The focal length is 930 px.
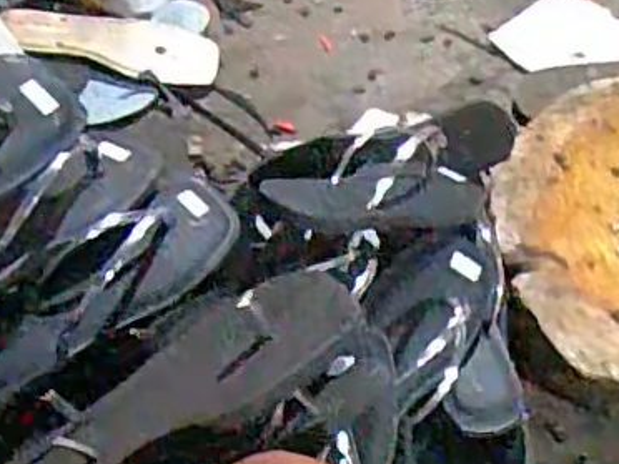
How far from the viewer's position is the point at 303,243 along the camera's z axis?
655 millimetres

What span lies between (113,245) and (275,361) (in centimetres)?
13.4

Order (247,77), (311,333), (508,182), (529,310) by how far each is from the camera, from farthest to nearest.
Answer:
(247,77) → (508,182) → (529,310) → (311,333)

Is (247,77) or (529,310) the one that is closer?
(529,310)

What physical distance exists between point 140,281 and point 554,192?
40.4cm

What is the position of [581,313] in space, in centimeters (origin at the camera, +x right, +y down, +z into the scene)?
(21.3, 6.5, 75.4)

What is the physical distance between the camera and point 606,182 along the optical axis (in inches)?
33.99

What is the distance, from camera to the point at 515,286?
760 millimetres

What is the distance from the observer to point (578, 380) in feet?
2.351

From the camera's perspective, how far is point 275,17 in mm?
1164

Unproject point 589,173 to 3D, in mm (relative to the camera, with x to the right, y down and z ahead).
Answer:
(252, -52, 869)

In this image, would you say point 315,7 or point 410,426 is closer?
point 410,426

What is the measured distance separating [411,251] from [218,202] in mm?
145

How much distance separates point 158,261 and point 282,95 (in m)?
0.499

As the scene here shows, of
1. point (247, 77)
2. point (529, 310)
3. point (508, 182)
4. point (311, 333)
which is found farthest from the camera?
point (247, 77)

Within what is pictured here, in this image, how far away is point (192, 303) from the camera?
628mm

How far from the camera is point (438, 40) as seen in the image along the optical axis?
3.745ft

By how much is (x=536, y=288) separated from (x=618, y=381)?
97 mm

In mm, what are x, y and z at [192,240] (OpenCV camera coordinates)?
(-83, 6, 652)

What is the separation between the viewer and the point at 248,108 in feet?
3.527

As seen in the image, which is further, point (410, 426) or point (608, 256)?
point (608, 256)

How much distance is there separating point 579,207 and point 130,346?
0.430m

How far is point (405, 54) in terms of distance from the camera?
1126 mm
